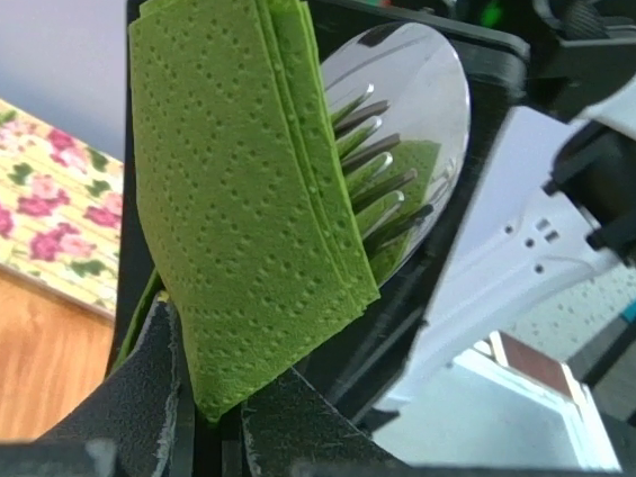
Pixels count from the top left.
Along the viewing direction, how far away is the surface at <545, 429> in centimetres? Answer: 97.7
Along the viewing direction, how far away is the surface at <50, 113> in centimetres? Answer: 76.6
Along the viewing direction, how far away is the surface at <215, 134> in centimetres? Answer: 9.4
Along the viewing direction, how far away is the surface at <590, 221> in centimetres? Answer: 50.0
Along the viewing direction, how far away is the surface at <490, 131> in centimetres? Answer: 15.5
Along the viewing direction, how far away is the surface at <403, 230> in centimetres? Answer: 10.4
